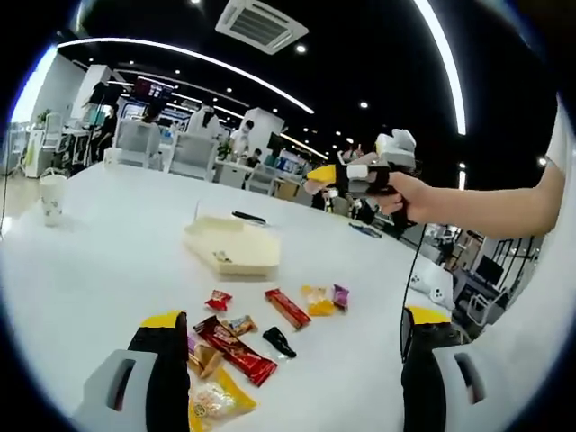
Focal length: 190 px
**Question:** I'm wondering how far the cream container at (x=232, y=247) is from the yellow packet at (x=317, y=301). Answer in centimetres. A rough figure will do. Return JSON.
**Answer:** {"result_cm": 21}

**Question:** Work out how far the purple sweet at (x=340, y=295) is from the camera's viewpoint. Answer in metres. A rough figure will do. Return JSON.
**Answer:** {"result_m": 0.36}

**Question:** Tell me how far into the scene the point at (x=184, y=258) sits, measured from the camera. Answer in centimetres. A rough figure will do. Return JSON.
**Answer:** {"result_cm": 30}

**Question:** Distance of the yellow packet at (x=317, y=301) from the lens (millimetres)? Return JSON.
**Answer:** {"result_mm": 315}

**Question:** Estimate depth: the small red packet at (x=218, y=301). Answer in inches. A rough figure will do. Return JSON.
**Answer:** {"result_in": 9}

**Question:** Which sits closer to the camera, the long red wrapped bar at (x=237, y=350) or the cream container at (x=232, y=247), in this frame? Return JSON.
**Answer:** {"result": "long red wrapped bar"}

